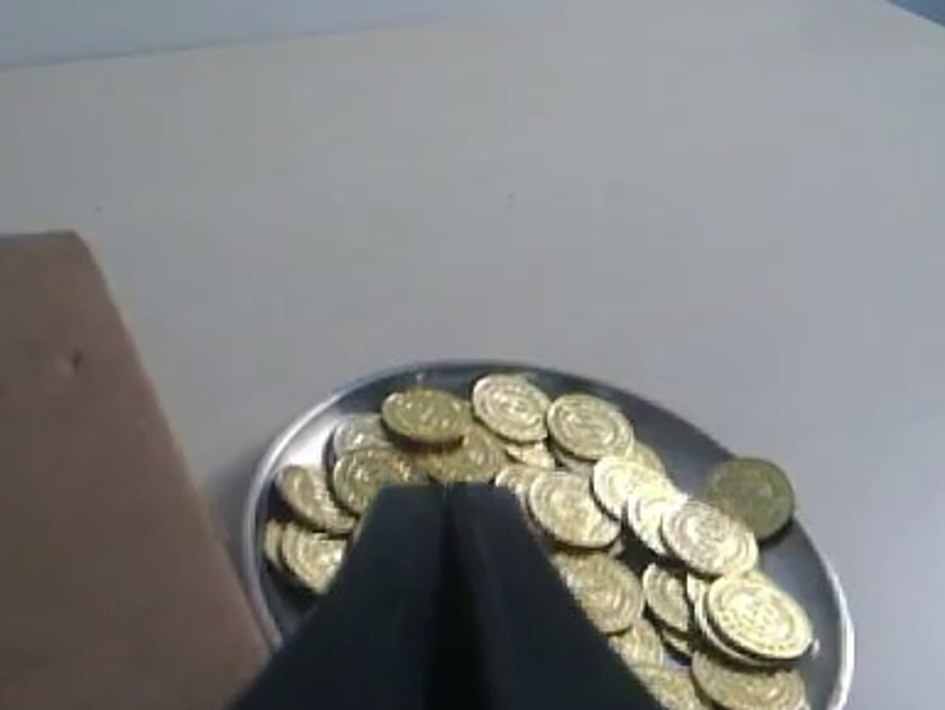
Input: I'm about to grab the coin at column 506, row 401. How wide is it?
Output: 30 mm
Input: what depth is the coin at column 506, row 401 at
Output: 476 mm
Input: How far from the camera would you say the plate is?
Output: 435 mm
